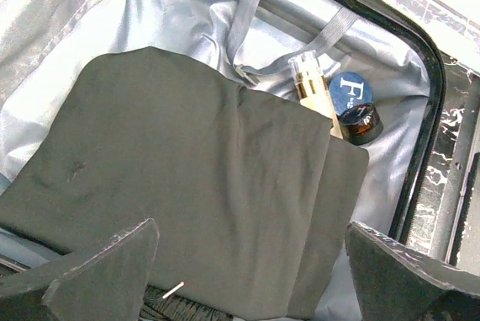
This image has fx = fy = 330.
(1) what sideways move puts the gripper in line with the luggage at pixel (x=186, y=18)? Round it. Tell me briefly.
Solution: 9 cm to the left, roughly.
(2) Report fingertip-to-black garment at pixel (x=157, y=137) range. Round it. Tell me briefly.
Solution: Approximately 22 cm.
(3) How far ahead of the fingertips is the luggage at pixel (x=186, y=18), measured along the gripper's pointing direction? Round it. Tell me briefly.
Solution: Still 36 cm.
